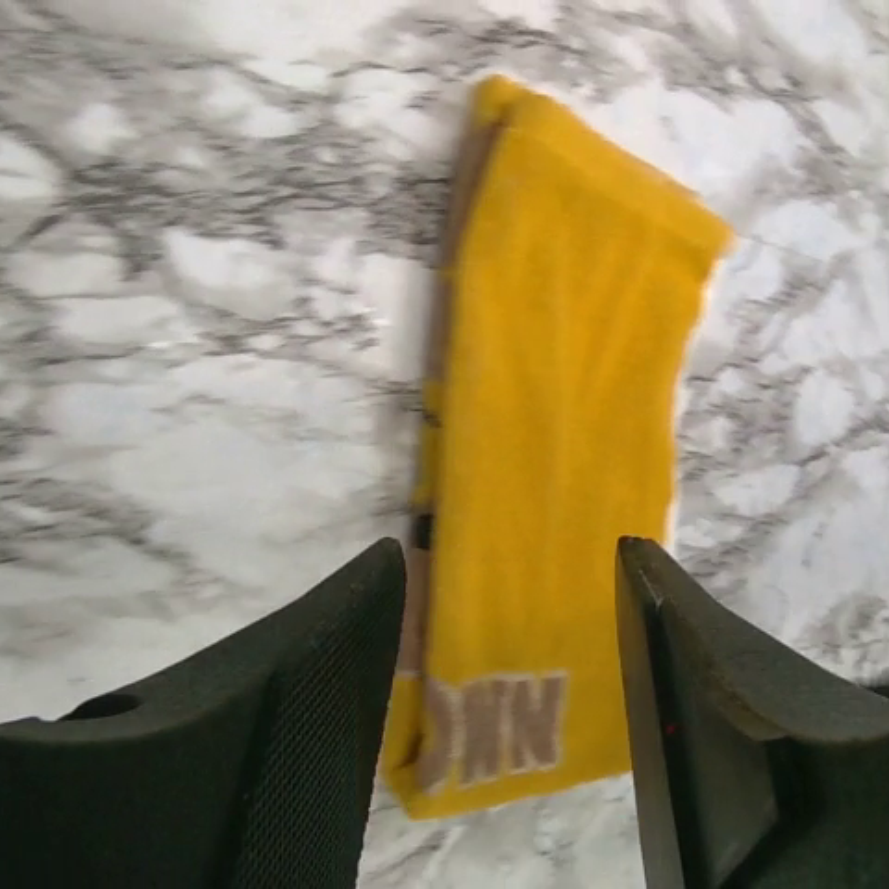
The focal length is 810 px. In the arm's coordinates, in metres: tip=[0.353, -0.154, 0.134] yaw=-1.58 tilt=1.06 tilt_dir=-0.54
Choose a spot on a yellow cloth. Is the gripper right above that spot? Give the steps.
Yellow cloth: pixel (588, 245)
Going straight down, the gripper lands at: (246, 509)
Gap right in the image ≈ 0.116 m
Gap up in the image ≈ 0.091 m
Image right, in the arm's axes = (cos(yaw), sin(yaw)) = (cos(-1.58), sin(-1.58)) = (-0.009, -1.000)
Image up, in the arm's axes = (-sin(yaw), cos(yaw)) = (1.000, -0.009)
Move = gap right × image right + gap up × image up = 0.116 × (-0.009, -1.000) + 0.091 × (1.000, -0.009) = (0.090, -0.117) m
Target = tip + move = (0.353, -0.154) + (0.090, -0.117) = (0.443, -0.271) m
Length of the move = √(0.090² + (-0.117)²) = 0.148 m
Lined up (within 0.02 m)? 0.148 ≥ 0.02, so no
